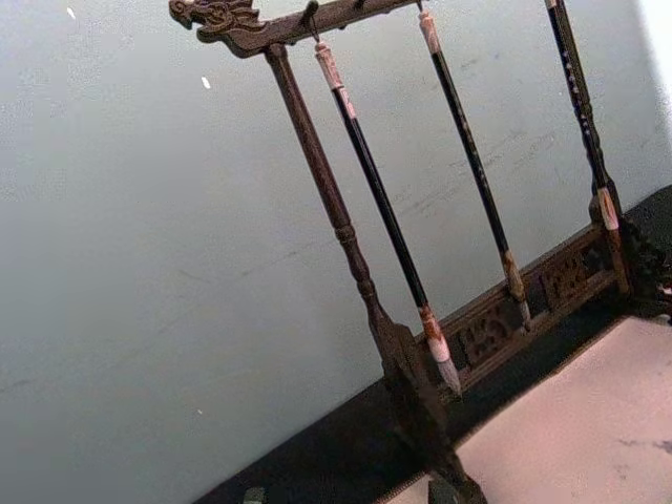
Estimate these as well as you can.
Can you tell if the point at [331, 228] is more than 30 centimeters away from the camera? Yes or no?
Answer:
Yes
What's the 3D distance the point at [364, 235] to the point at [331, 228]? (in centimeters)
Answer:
Looks like 4.0 centimeters.
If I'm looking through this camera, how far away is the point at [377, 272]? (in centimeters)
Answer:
Close to 45.5 centimeters.
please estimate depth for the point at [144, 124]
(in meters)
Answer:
Roughly 0.357 meters.
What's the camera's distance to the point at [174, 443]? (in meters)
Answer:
Estimated at 0.410 meters.
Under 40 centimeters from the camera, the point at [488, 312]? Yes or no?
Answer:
Yes
